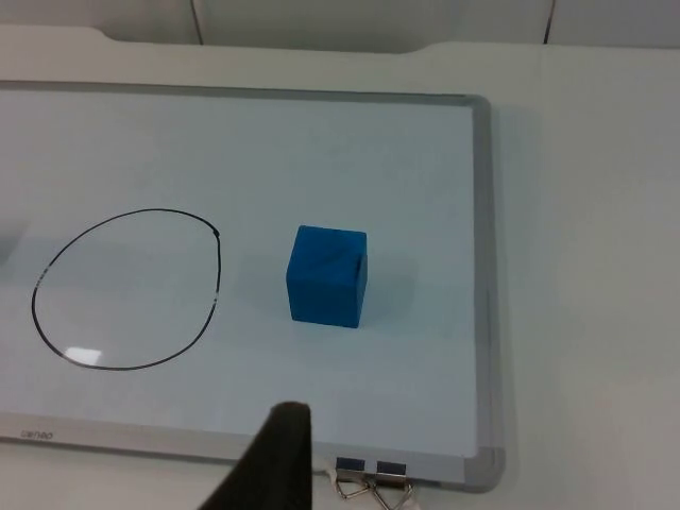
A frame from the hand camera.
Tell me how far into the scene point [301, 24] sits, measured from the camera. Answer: 75.0 centimeters from the camera.
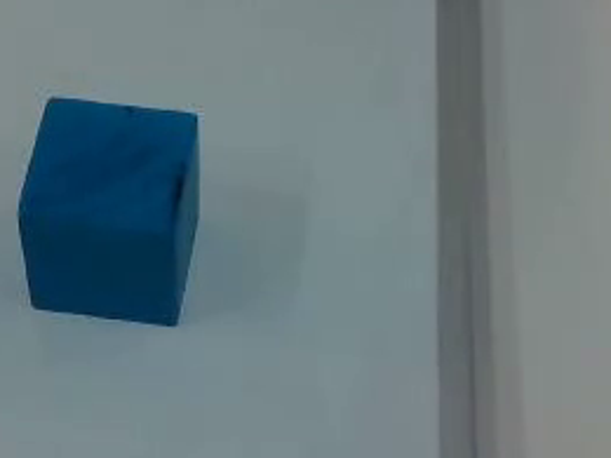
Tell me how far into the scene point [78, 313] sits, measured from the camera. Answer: 46.2 centimeters from the camera.
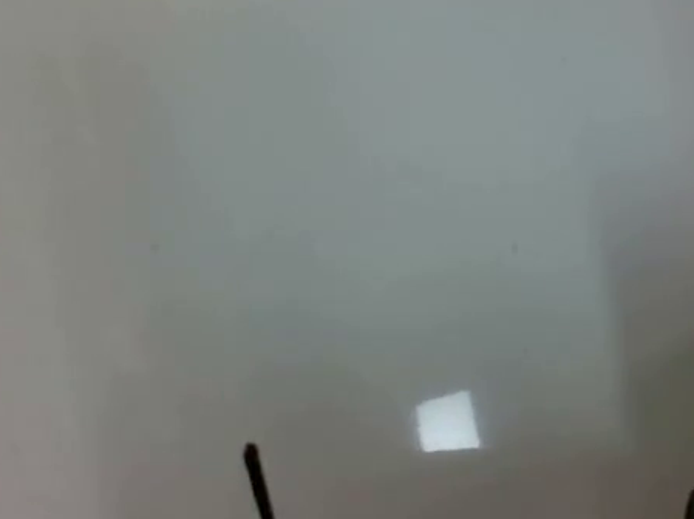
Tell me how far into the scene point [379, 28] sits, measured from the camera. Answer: 13.4 centimeters from the camera.
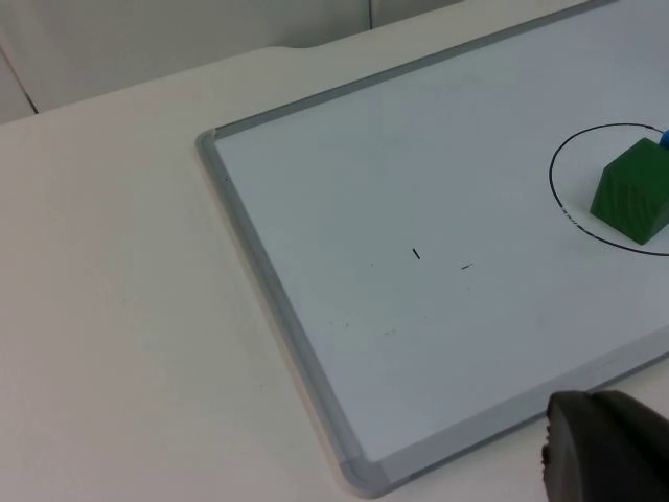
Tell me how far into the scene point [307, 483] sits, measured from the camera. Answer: 39.5 centimeters from the camera.
